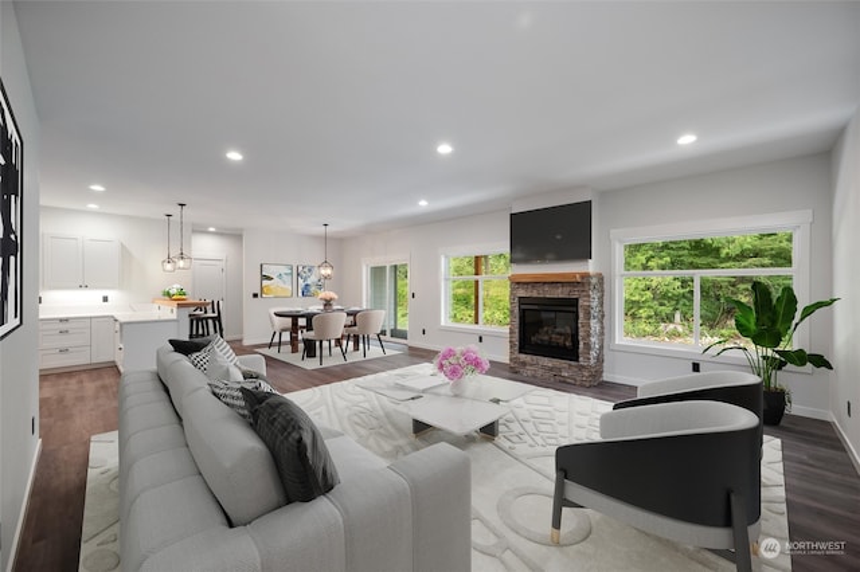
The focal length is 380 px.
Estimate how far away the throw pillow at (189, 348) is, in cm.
292.0
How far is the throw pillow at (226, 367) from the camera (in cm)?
222.1
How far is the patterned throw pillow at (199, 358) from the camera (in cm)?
256.4
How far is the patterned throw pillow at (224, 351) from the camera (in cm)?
276.8
